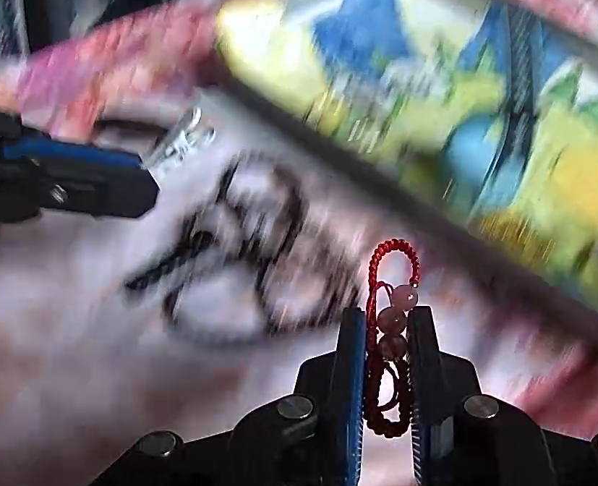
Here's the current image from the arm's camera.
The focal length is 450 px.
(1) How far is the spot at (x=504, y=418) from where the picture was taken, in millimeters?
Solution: 73 millimeters.
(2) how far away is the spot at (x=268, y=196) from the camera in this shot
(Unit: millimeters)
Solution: 247 millimeters.
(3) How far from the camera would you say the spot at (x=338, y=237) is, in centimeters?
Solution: 22.6 centimeters.
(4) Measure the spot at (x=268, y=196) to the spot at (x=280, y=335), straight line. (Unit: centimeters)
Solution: 8.4 centimeters.
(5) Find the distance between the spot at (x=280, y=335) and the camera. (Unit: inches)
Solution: 7.7 inches.
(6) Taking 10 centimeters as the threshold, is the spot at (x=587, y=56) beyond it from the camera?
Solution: Yep.
